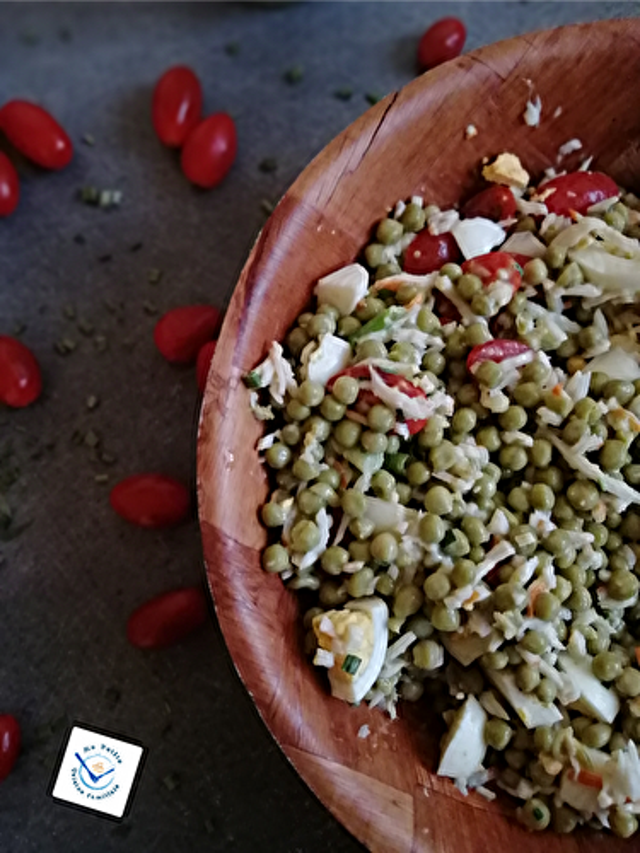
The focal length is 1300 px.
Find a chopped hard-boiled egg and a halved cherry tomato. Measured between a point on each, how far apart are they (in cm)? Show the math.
Chopped hard-boiled egg: pixel (352, 645), depth ~ 36.7 cm
Halved cherry tomato: pixel (386, 381), depth ~ 38.0 cm
Offset in the image plane ~ 7.6 cm
Depth offset = 38.0 - 36.7 = 1.3 cm
Distance = sqrt(offset in the image plane**2 + depth offset**2) = sqrt(7.6**2 + 1.3**2) = 7.7 cm
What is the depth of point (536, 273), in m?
0.399
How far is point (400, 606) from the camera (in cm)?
37.7
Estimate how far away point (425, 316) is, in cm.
39.3
